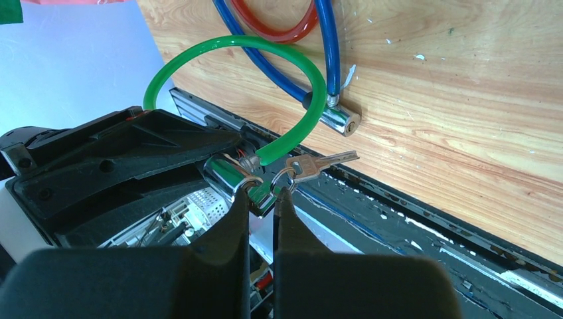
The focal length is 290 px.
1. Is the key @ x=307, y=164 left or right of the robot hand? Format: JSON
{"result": "right"}
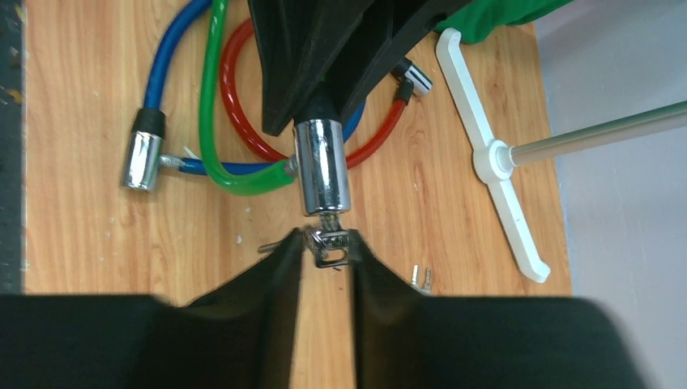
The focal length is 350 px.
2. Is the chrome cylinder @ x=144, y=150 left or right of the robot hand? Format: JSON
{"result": "left"}
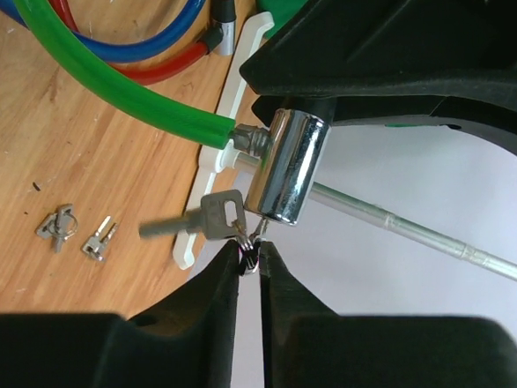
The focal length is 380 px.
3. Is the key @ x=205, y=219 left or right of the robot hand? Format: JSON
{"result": "left"}
